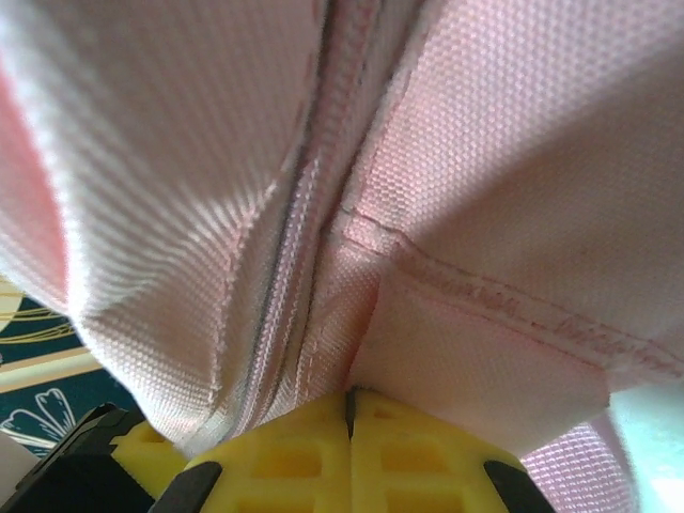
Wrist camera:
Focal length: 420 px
**Compute the depth of the zipper at pixel (280,278) in camera coordinates.**
3.2 inches

**What's the depth to the surface at (471,93)?**
2.5 inches

**Next, the distance between the zipper at pixel (280,278) and the surface at (393,340).**
1.0 inches

**Is the surface at (393,340) located more distant from the camera compared to the surface at (97,482)?**
no

**Measure how much further back the surface at (387,353) is relative to the surface at (412,486).**
1.0 inches

**How far away from the viewer does the surface at (322,321) sit?**
3.4 inches

**How far away from the viewer does the surface at (379,249) sit?**
3.1 inches

**Between the surface at (379,249) and the surface at (412,486), what's the distance?**
1.5 inches

